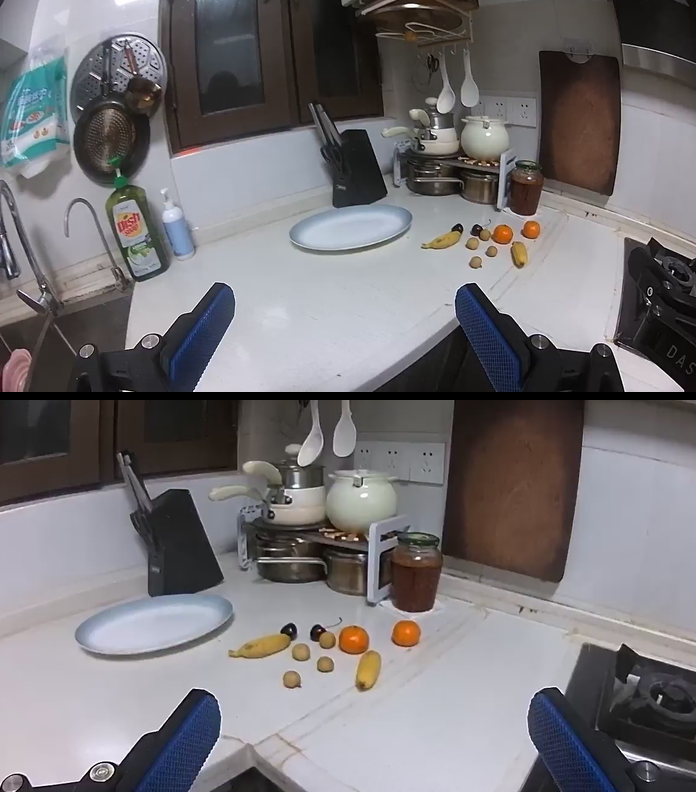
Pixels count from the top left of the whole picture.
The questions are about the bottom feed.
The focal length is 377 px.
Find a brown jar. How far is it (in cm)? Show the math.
Location: (415, 572)
Edges: (390, 568), (440, 576)
Apparent size = √((440 − 390)² + (576 − 568)²) = 51 px
True size ≈ 9.8 cm
Depth = focal length × true size / apparent size = 377 × 9.8 / 51 = 72.4 cm
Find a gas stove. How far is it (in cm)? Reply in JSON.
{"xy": [666, 705], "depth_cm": 36.2}
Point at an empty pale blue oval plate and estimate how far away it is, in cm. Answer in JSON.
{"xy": [155, 626], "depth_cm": 61.5}
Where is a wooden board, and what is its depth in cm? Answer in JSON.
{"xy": [514, 476], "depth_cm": 66.8}
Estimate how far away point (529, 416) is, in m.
0.619
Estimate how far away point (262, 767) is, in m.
0.370
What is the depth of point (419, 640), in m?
0.633
